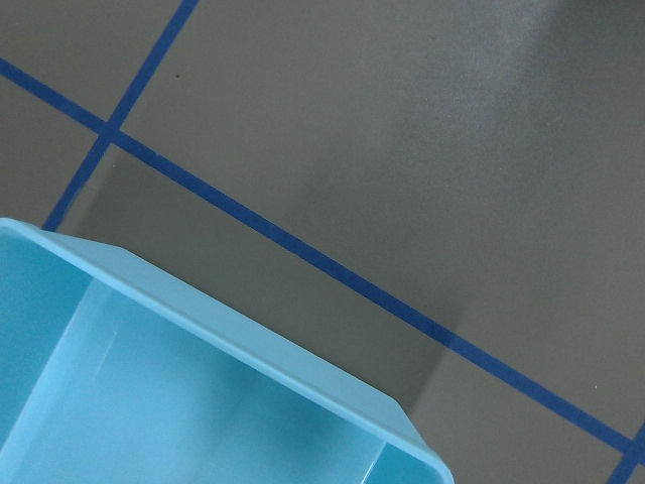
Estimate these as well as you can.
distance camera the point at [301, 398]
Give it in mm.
303
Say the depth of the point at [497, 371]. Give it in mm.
300
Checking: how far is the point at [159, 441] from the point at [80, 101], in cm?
23.8
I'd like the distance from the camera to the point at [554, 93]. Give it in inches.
11.9
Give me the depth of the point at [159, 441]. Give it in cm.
30.7
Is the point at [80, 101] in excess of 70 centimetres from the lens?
no
